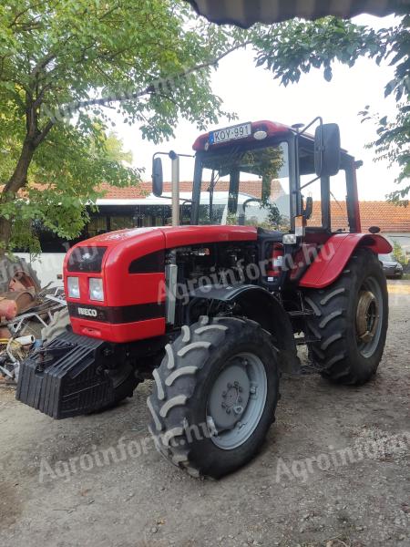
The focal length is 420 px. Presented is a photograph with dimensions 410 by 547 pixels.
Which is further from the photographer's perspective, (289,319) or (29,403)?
(289,319)

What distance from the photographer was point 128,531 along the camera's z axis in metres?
2.21

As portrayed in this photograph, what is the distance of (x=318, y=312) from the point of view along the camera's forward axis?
378 cm

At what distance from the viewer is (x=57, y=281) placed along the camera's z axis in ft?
34.6

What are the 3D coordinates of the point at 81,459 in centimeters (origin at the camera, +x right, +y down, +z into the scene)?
(-88, 132, 298)

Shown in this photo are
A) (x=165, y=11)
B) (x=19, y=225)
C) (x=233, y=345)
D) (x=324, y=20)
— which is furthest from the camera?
(x=19, y=225)

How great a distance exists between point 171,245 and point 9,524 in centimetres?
192

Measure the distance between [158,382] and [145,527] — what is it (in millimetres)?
758

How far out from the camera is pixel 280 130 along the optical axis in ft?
11.7

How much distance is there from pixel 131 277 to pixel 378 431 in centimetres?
220

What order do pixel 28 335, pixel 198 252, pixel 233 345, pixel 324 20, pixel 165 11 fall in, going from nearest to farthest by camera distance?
pixel 233 345 < pixel 198 252 < pixel 324 20 < pixel 28 335 < pixel 165 11

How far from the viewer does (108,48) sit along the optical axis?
21.8 feet

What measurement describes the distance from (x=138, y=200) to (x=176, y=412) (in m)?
10.2

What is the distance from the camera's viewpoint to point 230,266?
3535 millimetres

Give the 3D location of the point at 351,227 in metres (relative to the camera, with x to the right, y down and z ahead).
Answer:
(1.66, -0.52, 4.73)

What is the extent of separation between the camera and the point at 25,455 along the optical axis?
3.06m

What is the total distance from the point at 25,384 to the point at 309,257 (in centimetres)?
263

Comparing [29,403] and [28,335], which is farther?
[28,335]

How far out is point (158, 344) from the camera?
312 cm

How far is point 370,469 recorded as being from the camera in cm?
267

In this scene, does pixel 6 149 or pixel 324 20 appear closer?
pixel 324 20

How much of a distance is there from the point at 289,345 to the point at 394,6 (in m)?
2.30

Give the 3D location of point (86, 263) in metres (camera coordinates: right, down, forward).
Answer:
(-0.83, -0.07, 2.92)
